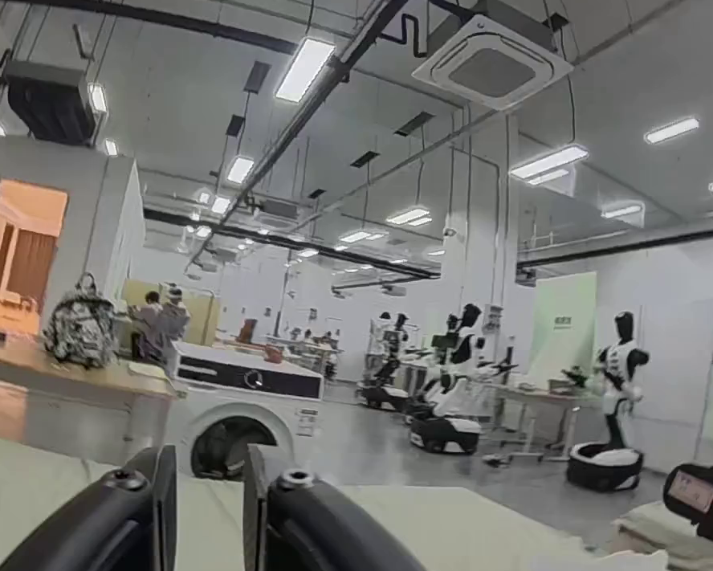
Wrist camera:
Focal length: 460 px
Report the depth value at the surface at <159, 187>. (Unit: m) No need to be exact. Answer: 8.36 m
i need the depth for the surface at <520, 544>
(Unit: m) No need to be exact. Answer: 1.01 m
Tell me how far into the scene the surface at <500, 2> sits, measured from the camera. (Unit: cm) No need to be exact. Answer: 317 cm
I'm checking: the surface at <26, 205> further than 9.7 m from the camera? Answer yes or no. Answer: no
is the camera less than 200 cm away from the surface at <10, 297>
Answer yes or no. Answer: no
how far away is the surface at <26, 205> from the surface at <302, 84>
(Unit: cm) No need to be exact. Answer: 455 cm
